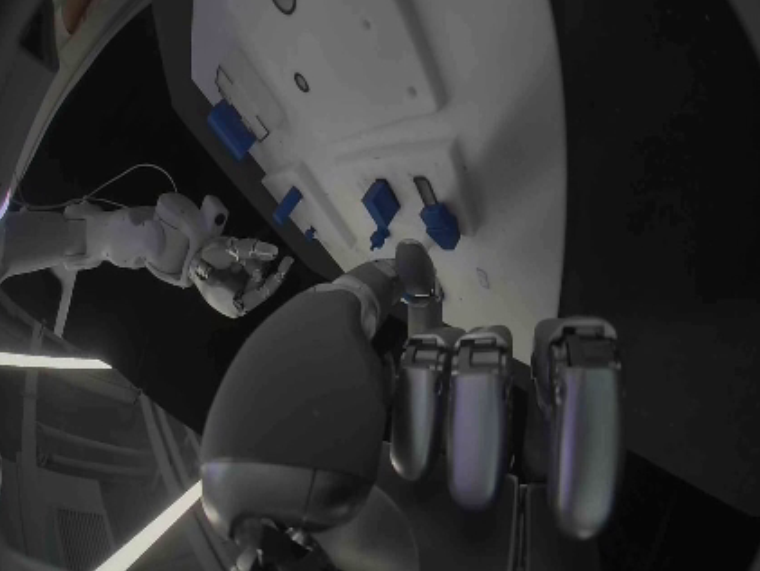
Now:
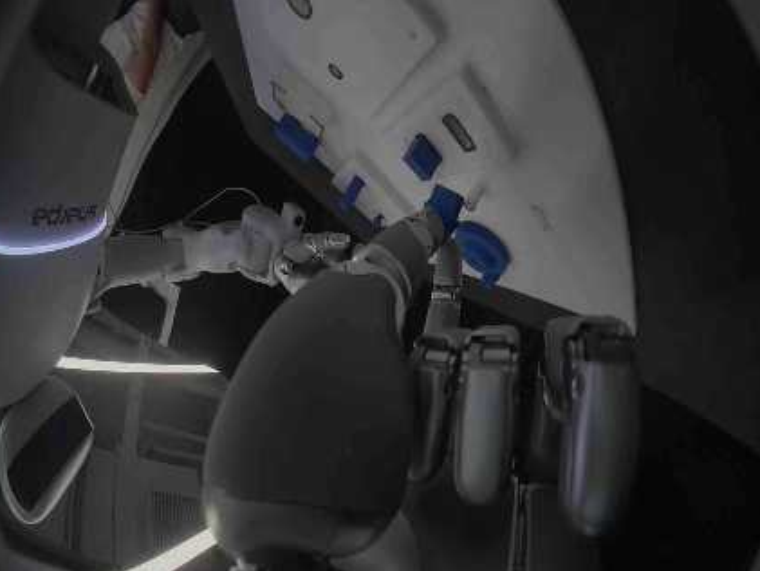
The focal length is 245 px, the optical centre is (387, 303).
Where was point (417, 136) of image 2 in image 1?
[380, 180]
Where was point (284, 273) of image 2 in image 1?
[200, 278]
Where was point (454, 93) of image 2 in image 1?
[435, 161]
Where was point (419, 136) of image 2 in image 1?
[382, 181]
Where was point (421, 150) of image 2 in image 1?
[382, 196]
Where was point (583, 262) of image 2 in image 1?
[514, 318]
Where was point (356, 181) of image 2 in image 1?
[294, 192]
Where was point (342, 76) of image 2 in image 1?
[308, 90]
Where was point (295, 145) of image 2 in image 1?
[228, 137]
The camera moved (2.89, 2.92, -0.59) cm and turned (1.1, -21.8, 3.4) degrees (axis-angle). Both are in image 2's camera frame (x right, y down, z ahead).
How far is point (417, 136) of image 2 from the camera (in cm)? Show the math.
Match in image 1: (380, 180)
Lens distortion: too large to triangulate
Depth by eye ≈ 15.7 cm
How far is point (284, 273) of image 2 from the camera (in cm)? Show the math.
Match in image 1: (200, 278)
Lens distortion: too large to triangulate
Depth by eye ≈ 38.5 cm
